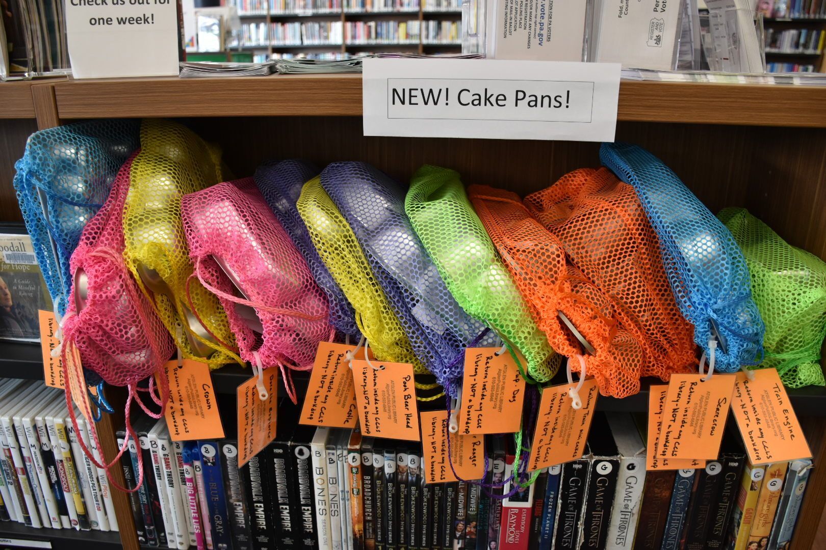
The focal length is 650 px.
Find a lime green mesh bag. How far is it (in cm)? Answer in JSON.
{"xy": [474, 265], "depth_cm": 71.4}
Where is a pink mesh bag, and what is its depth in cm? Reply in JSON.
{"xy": [113, 315], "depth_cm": 72.5}
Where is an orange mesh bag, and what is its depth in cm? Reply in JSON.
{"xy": [619, 262], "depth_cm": 75.7}
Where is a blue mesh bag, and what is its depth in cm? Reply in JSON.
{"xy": [404, 268], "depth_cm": 75.4}
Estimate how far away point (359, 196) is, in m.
0.801
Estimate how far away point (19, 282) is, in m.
0.913
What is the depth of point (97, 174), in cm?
77.2
